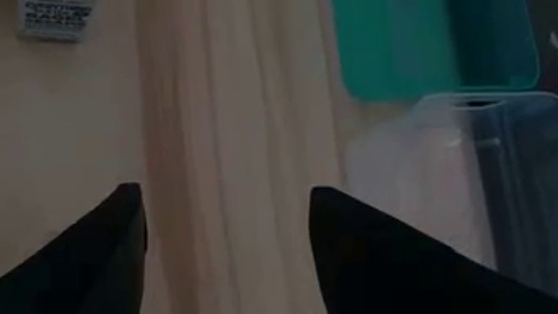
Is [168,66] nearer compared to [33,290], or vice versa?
[33,290]

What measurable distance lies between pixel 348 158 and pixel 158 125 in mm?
145

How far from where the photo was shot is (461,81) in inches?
18.42

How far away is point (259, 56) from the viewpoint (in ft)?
1.27

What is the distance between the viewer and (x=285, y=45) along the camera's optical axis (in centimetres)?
40.0

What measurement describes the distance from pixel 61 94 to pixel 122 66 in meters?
0.04

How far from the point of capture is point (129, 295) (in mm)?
87

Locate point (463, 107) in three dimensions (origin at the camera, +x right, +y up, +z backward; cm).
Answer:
(13.3, 3.7, -42.2)

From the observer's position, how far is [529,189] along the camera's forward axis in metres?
0.43

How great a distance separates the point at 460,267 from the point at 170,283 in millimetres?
284

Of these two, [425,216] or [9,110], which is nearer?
[9,110]

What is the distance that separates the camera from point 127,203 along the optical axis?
0.09m

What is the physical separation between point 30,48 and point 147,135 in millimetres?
93

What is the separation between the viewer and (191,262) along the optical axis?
0.35m

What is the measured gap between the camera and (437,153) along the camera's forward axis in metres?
0.45

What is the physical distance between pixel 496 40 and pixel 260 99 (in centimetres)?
19.1

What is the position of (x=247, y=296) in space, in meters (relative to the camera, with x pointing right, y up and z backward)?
(-0.022, -0.091, -0.361)

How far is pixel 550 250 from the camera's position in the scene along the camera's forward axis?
423mm

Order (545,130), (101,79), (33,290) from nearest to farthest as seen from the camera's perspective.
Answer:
1. (33,290)
2. (101,79)
3. (545,130)

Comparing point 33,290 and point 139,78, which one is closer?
point 33,290

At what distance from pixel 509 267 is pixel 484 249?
2.1 centimetres

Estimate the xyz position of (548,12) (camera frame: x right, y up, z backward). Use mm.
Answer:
(856, 473, -1867)

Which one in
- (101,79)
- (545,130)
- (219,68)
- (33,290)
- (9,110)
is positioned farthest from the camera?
(545,130)
